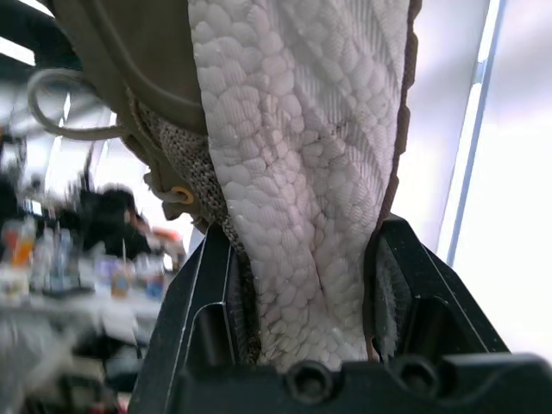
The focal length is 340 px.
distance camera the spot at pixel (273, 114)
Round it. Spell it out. Seven centimetres.
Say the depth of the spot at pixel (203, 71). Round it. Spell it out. Six centimetres.
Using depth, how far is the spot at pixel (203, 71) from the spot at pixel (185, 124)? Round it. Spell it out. One centimetre.
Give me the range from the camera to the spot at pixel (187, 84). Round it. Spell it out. Seven centimetres.
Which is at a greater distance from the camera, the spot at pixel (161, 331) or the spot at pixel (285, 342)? The spot at pixel (285, 342).
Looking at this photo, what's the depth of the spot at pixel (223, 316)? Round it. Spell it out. Six centimetres.
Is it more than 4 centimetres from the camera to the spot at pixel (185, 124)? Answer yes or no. Yes.
